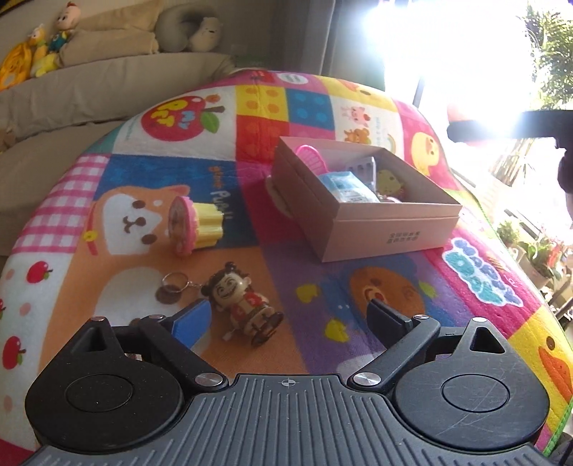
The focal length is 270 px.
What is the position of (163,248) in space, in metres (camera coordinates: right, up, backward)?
(-0.124, -0.012, -0.247)

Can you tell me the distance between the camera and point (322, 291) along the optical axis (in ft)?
0.780

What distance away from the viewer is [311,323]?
209 mm

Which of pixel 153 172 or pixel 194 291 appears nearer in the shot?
pixel 194 291

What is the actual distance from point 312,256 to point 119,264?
0.194 metres

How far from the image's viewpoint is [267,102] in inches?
18.16

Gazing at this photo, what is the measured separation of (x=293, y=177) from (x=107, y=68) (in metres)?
1.046

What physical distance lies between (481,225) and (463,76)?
2.116 metres

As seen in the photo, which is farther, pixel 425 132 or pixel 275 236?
pixel 425 132

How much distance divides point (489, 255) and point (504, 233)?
5.376 ft

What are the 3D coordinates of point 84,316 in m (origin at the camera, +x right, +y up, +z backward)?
(-0.162, -0.064, -0.161)

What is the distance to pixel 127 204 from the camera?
28.2cm

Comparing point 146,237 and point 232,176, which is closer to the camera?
point 146,237

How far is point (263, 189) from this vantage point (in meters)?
0.376

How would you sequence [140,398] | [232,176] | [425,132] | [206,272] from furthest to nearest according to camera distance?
1. [425,132]
2. [232,176]
3. [206,272]
4. [140,398]

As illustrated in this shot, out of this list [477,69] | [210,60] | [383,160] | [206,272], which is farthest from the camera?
[477,69]

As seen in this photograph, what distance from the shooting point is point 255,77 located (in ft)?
1.656

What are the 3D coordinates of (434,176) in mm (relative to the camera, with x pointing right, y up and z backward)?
(388, 158, -619)

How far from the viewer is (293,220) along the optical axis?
0.326 metres

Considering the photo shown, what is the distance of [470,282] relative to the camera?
0.279 m

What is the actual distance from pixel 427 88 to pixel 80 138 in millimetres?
2897

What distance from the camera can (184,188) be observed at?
33.5 centimetres

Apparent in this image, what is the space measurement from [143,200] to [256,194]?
0.497 feet
